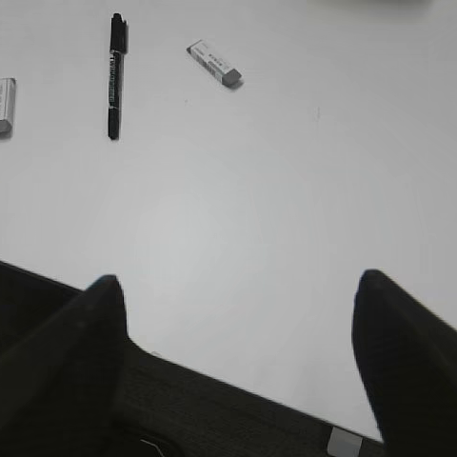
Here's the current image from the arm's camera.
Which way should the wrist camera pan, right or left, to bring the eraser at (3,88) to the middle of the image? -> Left.
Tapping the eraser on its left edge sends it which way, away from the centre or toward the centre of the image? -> Toward the centre.
